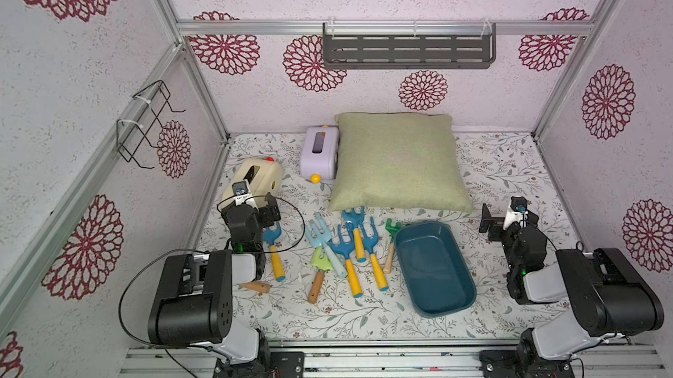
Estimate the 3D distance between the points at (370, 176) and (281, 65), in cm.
46.4
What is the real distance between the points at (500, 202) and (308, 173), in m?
0.615
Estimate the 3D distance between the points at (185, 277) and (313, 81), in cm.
76.2
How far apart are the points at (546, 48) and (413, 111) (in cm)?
46.2
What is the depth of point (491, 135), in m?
1.247
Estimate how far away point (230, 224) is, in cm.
70.2
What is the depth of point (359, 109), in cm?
120.7
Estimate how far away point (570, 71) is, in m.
1.056
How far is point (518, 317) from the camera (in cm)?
83.2
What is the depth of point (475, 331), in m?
0.810
